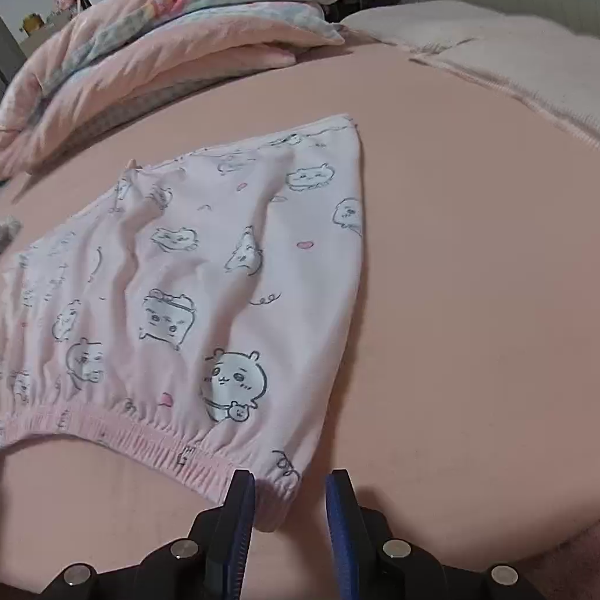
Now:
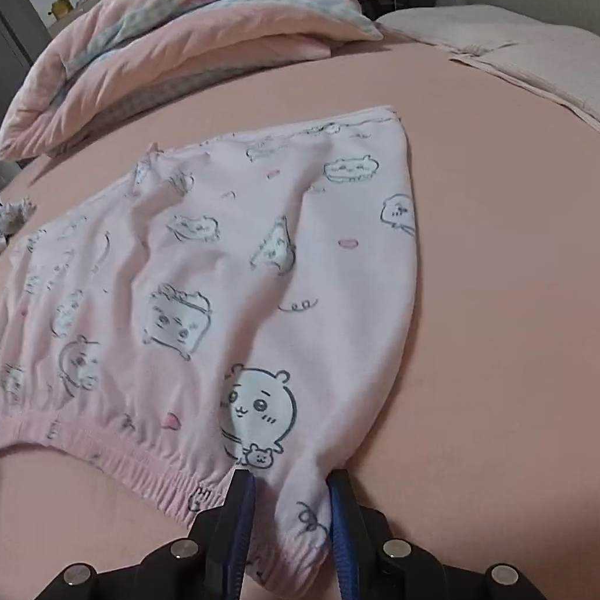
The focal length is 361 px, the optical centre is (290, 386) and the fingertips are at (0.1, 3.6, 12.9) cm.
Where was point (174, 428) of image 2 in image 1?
[168, 405]
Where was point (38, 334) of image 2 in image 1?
[41, 340]
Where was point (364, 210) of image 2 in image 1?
[319, 214]
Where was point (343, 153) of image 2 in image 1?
[303, 163]
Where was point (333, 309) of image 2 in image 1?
[294, 300]
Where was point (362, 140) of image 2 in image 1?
[320, 149]
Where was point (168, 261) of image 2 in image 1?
[155, 269]
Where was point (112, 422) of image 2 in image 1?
[116, 406]
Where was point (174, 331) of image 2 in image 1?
[165, 327]
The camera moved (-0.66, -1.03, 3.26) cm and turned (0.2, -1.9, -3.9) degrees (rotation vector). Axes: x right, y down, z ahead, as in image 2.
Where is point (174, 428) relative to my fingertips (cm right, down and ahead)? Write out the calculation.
In image 1: (168, 405)
Lens distortion: small
Without the rotation = (168, 405) rotated by (-0.2, 1.9, 3.9) degrees = (180, 398)
Disparity in y = 398 - 428 = -30 px
Pixels from centre = 398 - 386 = 12 px
Depth = (focal length × move down - pixels from centre × move ahead) / disparity = (361 × (-1.03) - 12 × 3.26) / (-30) = (-371.83 - 39.12) / (-30) = -410.95 / (-30) = 13.7 cm
Right of the camera ≈ -4.6 cm
Down from the camera ≈ 1.7 cm
Offset = (right, down, depth) - fingertips = (-4.6, 1.7, 13.7) - (0.1, 3.6, 12.9) = (-4.7, -1.9, 0.8) cm
Between the fingers? maybe
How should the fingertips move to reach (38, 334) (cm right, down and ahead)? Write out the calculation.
In image 1: (41, 340)
Lens distortion: large, but it mostly cancels out here
Without the rotation = (41, 340) rotated by (-0.2, 1.9, 3.9) degrees = (62, 326)
Disparity in x = 62 - 38 = 24 px
Pixels from centre = 62 - 290 = -228 px
Depth = (focal length × move right - pixels from centre × move ahead) / disparity = (361 × (-0.66) - (-228) × 3.26) / 24 = (-238.26 - (-743.28)) / 24 = 505.02 / 24 = 21.0 cm
Right of the camera ≈ -18.0 cm
Down from the camera ≈ -3.8 cm
Offset = (right, down, depth) - fingertips = (-18.0, -3.8, 21.0) - (0.1, 3.6, 12.9) = (-18.1, -7.4, 8.1) cm
Between the fingers? no
